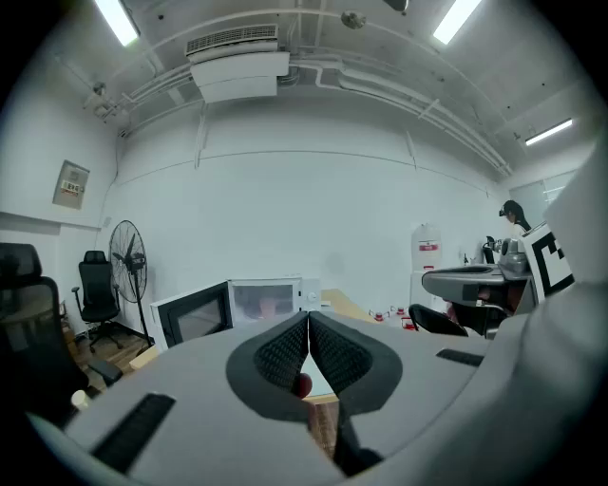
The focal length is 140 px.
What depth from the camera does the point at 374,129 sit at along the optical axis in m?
1.453

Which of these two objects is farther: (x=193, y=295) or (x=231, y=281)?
(x=231, y=281)

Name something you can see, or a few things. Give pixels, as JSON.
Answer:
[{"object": "microwave", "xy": [275, 299]}]

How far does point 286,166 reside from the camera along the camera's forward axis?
4.207 ft

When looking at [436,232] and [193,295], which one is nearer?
[193,295]

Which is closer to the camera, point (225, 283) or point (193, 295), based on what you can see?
point (193, 295)

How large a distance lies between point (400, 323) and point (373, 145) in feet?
6.152

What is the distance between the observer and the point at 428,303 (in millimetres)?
1069

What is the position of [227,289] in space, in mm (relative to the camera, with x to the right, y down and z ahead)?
(-340, 207, 564)

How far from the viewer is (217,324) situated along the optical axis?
483 millimetres

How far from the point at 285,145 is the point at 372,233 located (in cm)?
124.6

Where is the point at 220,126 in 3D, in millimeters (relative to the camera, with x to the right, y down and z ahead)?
(-968, -1321, 1235)

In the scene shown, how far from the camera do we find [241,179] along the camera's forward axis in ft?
4.019

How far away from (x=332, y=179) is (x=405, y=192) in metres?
0.884

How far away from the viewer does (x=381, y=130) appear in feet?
4.803

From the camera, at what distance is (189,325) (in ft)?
1.101

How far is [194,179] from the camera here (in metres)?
1.168

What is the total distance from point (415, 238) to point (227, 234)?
6.152 ft
